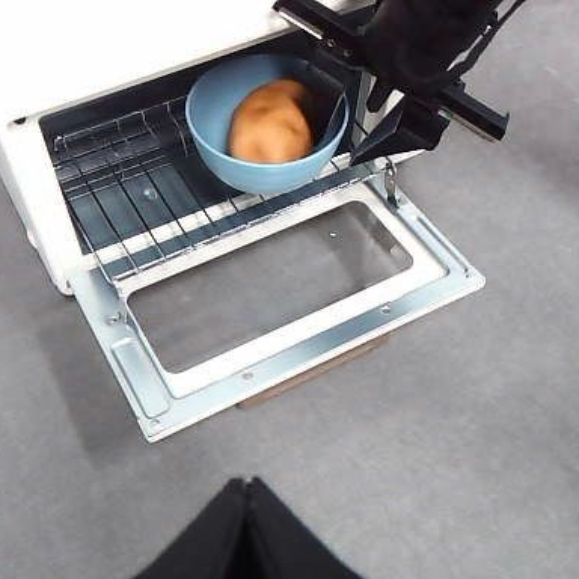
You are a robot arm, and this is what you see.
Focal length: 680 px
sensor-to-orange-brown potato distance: 0.506 m
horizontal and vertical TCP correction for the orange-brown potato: 0.019 m to the right; 0.060 m up
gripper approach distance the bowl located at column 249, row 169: 0.410 m
